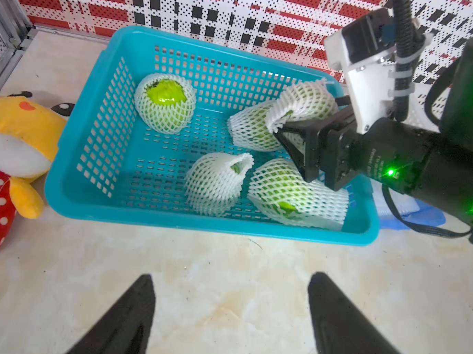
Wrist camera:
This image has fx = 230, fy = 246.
[request] Relative to my gripper, is the blue basket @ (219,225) on the left or the right?
[reply] left
[request] what's the forward distance to the blue basket from the fingertips along the gripper's pointing direction
Use cm. Leave out the unit.
[reply] 10.9
[request] you're the gripper. is the netted custard apple less than 40 cm from your fingertips? (yes/no)
[reply] yes
